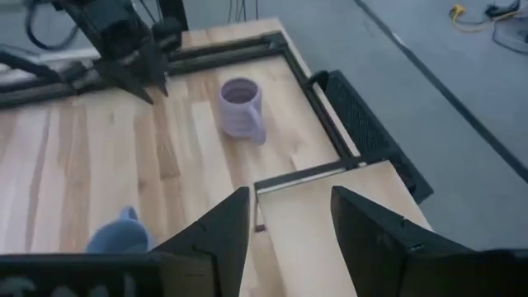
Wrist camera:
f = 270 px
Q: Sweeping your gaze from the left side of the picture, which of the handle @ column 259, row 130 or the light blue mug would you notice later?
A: the handle
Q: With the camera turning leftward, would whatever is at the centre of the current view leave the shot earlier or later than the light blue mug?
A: earlier
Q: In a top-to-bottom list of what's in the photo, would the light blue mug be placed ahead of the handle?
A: no
